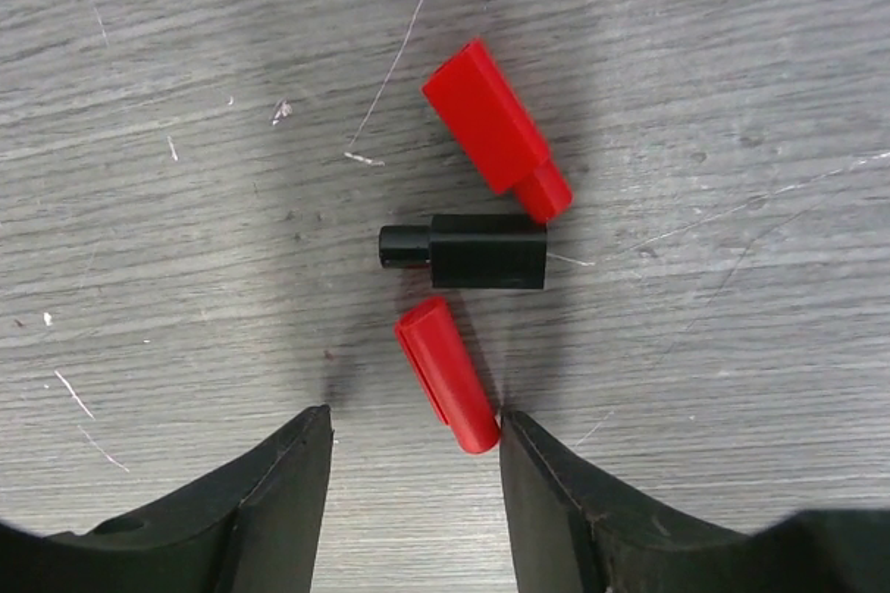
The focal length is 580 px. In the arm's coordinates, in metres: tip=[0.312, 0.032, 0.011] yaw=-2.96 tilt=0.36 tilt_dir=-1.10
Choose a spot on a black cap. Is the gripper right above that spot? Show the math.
Black cap: at (469, 254)
Spot straight below the gripper: (415, 412)
Gap right in the picture: about 0.012 m
Gap up in the picture: about 0.050 m
Picture right, in the arm's axes = (cos(yaw), sin(yaw)) = (cos(-2.96), sin(-2.96)) = (-0.984, -0.181)
Picture up, in the arm's axes = (-sin(yaw), cos(yaw)) = (0.181, -0.984)
Move = gap right * picture right + gap up * picture up = 0.012 * (-0.984, -0.181) + 0.050 * (0.181, -0.984) = (-0.003, -0.051) m
New position = tip + move = (0.312, 0.032) + (-0.003, -0.051) = (0.309, -0.019) m
Distance to move = sqrt((-0.003)^2 + (-0.051)^2) = 0.051 m
Lined up (within 0.02 m)? 0.051 >= 0.02, so no
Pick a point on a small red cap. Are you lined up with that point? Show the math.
Small red cap: at (450, 376)
Spot straight below the gripper: (415, 412)
Gap right in the picture: about 0.009 m
Gap up in the picture: about 0.018 m
Picture right, in the arm's axes = (cos(yaw), sin(yaw)) = (cos(-2.96), sin(-2.96)) = (-0.984, -0.181)
Picture up, in the arm's axes = (-sin(yaw), cos(yaw)) = (0.181, -0.984)
Move = gap right * picture right + gap up * picture up = 0.009 * (-0.984, -0.181) + 0.018 * (0.181, -0.984) = (-0.006, -0.019) m
New position = tip + move = (0.312, 0.032) + (-0.006, -0.019) = (0.306, 0.013) m
Distance to move = sqrt((-0.006)^2 + (-0.019)^2) = 0.01992 m
Lined up (within 0.02 m)? 0.01992 < 0.02, so yes
